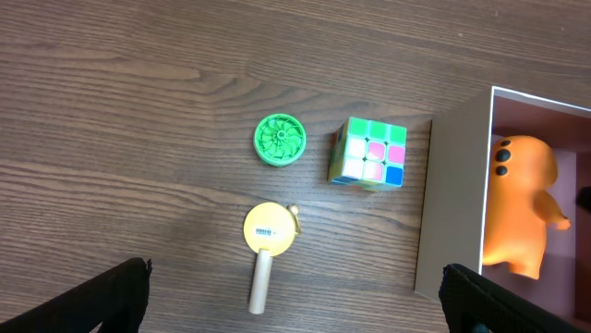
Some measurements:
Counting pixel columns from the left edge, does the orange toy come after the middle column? yes
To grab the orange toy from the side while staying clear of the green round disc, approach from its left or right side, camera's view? right
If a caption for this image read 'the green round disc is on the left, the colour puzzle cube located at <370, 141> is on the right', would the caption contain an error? no
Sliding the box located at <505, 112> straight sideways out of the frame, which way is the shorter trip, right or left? right
